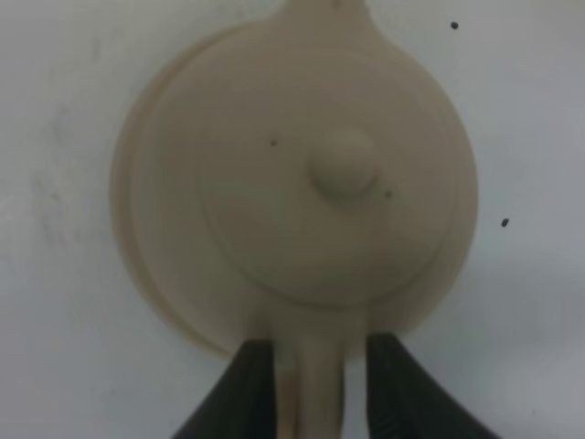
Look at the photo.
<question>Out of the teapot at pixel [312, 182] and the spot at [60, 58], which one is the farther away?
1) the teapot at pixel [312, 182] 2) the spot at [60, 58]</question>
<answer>2</answer>
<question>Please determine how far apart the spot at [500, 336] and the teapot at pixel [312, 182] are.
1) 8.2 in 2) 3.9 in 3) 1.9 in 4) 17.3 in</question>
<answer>2</answer>
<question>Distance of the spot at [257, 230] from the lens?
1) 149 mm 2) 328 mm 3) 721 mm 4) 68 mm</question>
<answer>1</answer>
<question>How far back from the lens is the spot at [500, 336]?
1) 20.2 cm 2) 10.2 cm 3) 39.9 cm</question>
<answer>1</answer>
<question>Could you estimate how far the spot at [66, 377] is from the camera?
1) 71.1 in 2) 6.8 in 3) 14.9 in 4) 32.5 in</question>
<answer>2</answer>
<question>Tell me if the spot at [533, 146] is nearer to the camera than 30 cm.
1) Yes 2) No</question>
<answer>1</answer>
